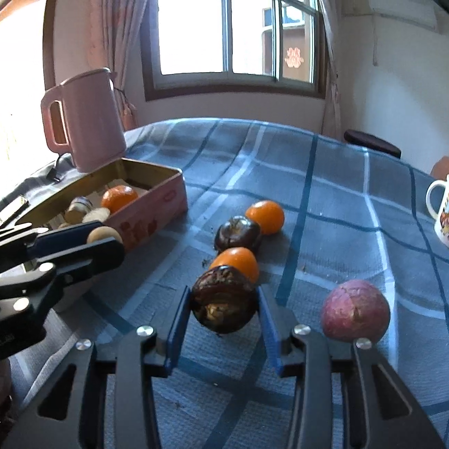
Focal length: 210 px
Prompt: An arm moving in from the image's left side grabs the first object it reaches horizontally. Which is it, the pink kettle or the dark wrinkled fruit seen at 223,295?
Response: The pink kettle

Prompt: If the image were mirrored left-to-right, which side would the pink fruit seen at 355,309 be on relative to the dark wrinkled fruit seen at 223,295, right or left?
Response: Left

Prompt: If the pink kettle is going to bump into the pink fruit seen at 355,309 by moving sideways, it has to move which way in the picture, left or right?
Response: Right

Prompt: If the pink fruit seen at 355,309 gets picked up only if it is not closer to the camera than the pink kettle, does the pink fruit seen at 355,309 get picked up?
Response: No

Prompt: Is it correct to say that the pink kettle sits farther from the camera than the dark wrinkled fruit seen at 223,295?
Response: Yes

